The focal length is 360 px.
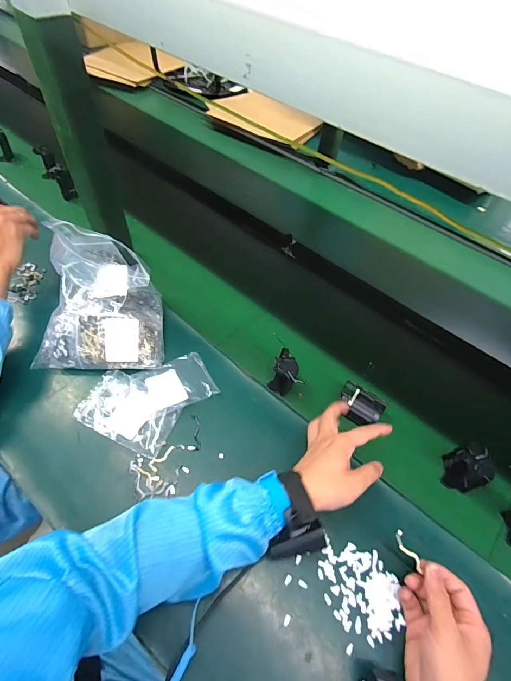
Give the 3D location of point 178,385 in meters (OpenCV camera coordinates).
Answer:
(-0.123, 0.072, 0.579)

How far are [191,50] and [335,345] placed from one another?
1.896 ft

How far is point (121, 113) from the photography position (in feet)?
3.997

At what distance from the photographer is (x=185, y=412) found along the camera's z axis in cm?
55.9

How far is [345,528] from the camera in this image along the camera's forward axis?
48.3 cm

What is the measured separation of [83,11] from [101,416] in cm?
49.3

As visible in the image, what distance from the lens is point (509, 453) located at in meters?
0.649

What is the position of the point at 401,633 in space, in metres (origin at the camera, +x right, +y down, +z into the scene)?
(0.170, 0.341, 0.421)

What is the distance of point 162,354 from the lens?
614mm

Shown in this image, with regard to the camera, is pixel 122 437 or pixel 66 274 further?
pixel 66 274

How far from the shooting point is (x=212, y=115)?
1152 mm

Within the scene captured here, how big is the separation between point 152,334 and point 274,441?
265 mm

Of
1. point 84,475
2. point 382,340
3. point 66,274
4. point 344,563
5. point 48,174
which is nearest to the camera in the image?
point 344,563

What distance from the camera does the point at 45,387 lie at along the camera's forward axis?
0.591 m

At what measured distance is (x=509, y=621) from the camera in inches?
16.97

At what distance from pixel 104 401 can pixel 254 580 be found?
329mm

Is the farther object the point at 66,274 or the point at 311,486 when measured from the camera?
the point at 66,274

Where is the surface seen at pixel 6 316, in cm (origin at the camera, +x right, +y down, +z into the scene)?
(-37.8, -3.7, 54.9)

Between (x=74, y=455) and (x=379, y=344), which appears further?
(x=379, y=344)

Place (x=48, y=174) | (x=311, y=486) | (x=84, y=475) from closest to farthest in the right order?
1. (x=311, y=486)
2. (x=84, y=475)
3. (x=48, y=174)

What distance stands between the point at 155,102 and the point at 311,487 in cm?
129.0

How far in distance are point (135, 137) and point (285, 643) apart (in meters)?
1.448

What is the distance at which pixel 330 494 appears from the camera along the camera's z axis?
0.411 metres
